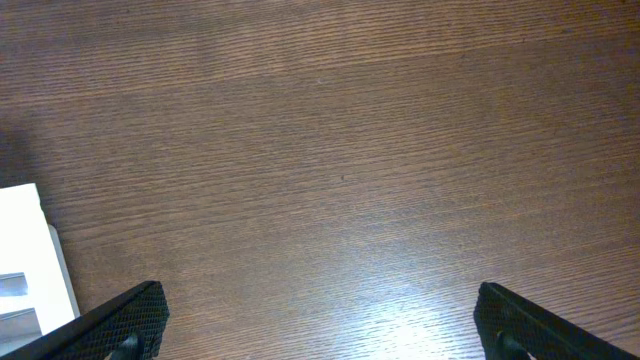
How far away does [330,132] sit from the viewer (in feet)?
0.821

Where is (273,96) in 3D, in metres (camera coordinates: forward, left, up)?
(0.243, 0.033, 0.062)

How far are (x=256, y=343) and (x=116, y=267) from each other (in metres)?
0.118

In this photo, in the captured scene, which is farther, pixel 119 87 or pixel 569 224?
pixel 569 224

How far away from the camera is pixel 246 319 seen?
0.247 meters

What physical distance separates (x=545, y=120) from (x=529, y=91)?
29mm

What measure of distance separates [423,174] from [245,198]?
0.142 metres

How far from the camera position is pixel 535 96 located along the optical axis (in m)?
0.272

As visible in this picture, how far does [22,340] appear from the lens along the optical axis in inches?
8.76

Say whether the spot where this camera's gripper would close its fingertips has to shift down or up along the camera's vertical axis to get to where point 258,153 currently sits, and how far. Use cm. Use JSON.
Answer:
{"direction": "up", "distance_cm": 5.4}

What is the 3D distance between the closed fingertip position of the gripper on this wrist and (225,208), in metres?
0.163

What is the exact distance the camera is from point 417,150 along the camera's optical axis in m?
0.260

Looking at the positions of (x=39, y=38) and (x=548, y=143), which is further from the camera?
(x=548, y=143)

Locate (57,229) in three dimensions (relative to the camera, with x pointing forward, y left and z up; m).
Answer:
(0.227, 0.183, -0.036)

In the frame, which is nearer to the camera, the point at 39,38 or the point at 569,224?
the point at 39,38

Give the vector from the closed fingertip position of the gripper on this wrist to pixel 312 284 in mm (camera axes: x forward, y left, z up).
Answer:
(158, 3, -48)

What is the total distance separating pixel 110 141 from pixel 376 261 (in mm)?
218

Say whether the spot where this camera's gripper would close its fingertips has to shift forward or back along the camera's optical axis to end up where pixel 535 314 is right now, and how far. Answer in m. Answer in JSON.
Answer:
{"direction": "back", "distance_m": 0.024}

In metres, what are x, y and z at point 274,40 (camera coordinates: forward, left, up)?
(0.242, 0.032, 0.103)

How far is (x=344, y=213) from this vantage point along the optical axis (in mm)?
254

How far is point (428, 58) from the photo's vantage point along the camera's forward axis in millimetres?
258

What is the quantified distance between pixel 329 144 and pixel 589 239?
0.814 feet

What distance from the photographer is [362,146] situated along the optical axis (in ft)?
0.833

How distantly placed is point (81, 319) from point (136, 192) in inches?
7.24

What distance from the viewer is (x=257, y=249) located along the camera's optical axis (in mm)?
246
